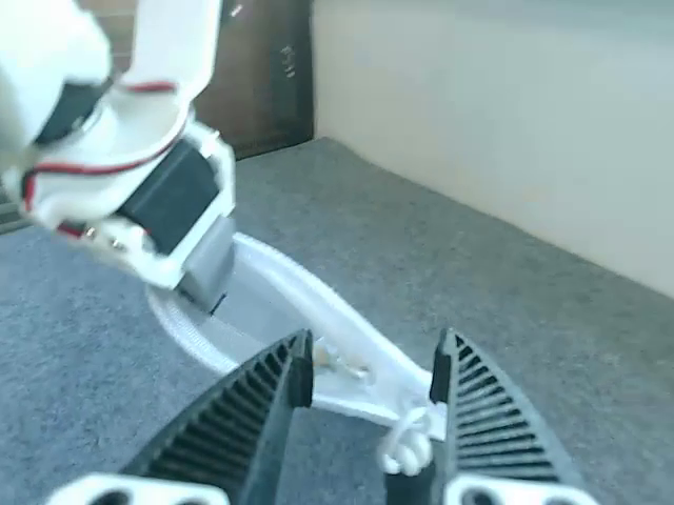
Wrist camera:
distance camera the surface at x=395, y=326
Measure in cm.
approx. 40.7 centimetres
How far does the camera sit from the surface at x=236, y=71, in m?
approx. 0.645 metres
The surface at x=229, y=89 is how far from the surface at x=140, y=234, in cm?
approx. 57.1 centimetres
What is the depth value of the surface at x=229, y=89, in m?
approx. 0.655 metres
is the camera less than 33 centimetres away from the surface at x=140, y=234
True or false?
true
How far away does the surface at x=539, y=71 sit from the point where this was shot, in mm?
approx. 442 millimetres
